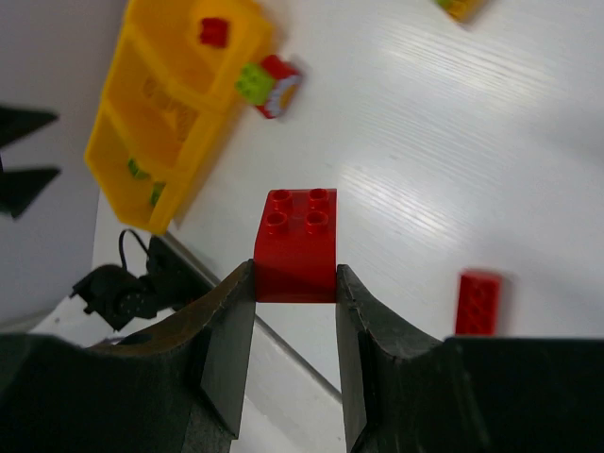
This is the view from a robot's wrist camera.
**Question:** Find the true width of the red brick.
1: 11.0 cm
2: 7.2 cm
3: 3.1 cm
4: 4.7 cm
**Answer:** 3

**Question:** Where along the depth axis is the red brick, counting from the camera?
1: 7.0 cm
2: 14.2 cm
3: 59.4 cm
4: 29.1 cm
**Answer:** 2

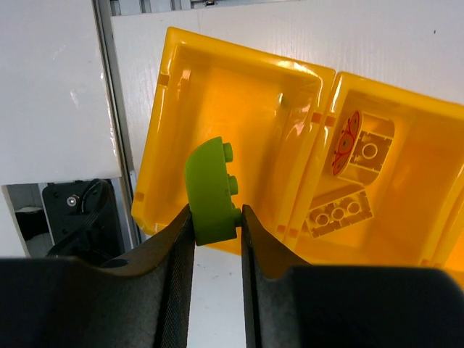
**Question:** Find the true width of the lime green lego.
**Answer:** 2.3 cm

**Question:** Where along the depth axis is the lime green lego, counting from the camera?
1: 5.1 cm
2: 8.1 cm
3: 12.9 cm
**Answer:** 3

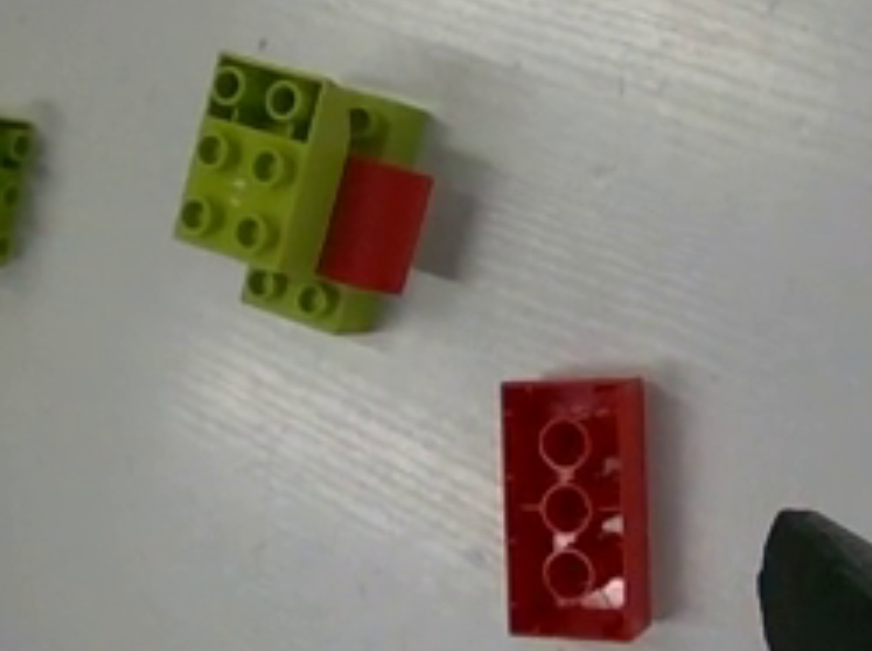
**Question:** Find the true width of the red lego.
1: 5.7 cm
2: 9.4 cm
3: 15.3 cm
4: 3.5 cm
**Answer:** 4

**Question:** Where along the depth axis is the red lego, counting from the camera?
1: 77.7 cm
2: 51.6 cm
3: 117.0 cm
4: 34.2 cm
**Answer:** 4

